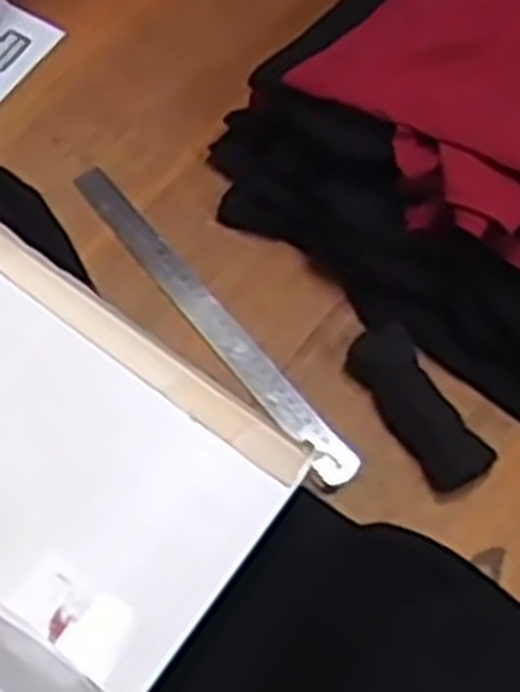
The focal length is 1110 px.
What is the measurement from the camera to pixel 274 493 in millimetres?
629

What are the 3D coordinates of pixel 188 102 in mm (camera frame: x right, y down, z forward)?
(-61, -210, 940)

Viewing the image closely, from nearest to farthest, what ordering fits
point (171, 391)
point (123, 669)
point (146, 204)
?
1. point (123, 669)
2. point (171, 391)
3. point (146, 204)

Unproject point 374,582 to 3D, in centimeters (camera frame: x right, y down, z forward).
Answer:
(7.0, 14.5, 71.7)

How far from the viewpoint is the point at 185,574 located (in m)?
0.600

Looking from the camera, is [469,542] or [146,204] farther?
[146,204]

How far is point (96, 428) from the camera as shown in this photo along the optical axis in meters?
0.636

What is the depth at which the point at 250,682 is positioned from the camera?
0.675 metres

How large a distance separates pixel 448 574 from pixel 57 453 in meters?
0.282

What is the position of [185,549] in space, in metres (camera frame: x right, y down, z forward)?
(-0.040, 0.108, 0.608)

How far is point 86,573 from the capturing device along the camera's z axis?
0.594m

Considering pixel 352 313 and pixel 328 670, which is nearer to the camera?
pixel 328 670

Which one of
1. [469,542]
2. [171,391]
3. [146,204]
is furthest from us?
[146,204]

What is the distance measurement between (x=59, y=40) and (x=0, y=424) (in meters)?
0.466

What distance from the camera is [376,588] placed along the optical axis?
71.6cm

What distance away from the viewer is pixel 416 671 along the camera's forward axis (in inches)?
27.32

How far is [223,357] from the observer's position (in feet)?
2.772

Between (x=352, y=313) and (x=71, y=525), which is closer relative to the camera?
(x=71, y=525)

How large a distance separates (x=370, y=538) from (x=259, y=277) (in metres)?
0.241

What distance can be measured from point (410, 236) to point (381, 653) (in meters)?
0.299

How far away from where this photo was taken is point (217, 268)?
0.881m

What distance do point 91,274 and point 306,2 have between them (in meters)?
0.368

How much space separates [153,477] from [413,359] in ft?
0.925
